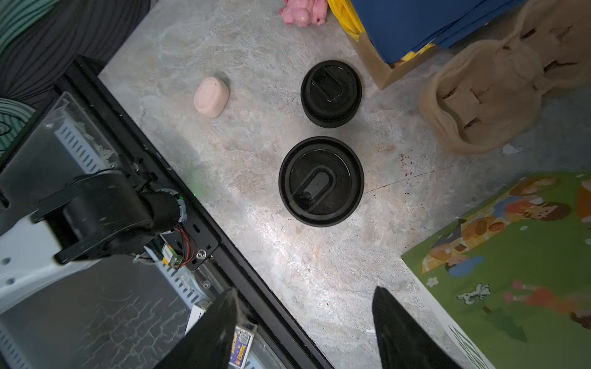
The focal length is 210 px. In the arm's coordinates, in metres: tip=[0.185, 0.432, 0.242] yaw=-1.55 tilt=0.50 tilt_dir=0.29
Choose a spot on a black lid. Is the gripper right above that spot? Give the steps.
Black lid: at (321, 172)
Going straight down, the gripper lands at: (322, 217)
Error right in the picture ~ 0.004 m
Error up in the picture ~ 0.060 m
Picture right, in the arm's axes = (cos(yaw), sin(yaw)) = (cos(-1.55), sin(-1.55)) = (0.021, -1.000)
Picture up, in the arm's axes = (-sin(yaw), cos(yaw)) = (1.000, 0.021)
Move = error right * picture right + error up * picture up = 0.004 * (0.021, -1.000) + 0.060 * (1.000, 0.021) = (0.060, -0.003) m
New position = tip + move = (0.185, 0.432) + (0.060, -0.003) = (0.245, 0.429) m
Length of the move = sqrt(0.060**2 + (-0.003)**2) = 0.060 m
Lined up (within 0.02 m)? 0.060 >= 0.02, so no
